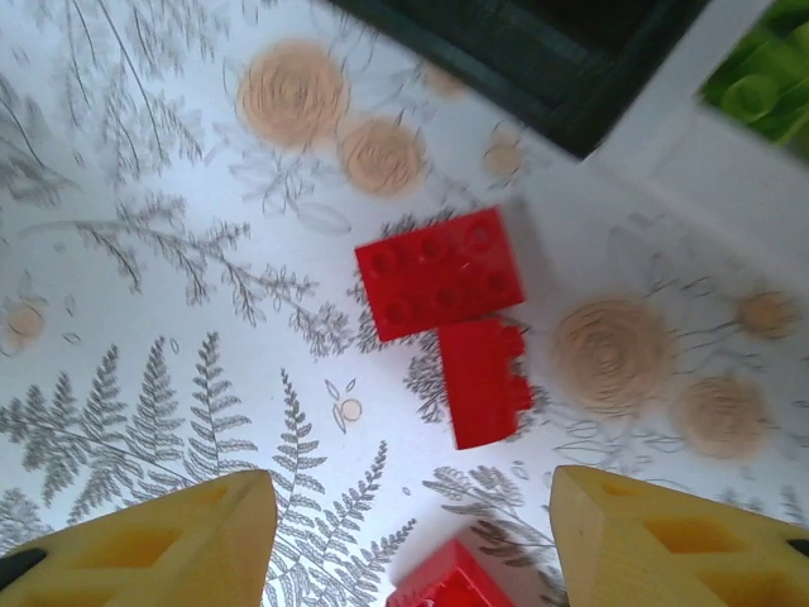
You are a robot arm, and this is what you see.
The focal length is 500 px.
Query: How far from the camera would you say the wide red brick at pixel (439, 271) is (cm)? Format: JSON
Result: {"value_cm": 15.5}
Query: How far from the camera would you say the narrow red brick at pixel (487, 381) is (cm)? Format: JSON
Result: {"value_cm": 15.0}
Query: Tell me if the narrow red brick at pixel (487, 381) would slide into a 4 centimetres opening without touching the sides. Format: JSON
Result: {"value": true}
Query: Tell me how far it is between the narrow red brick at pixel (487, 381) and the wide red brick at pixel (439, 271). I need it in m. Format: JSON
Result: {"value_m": 0.037}
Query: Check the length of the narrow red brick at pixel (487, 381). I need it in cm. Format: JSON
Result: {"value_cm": 3.6}
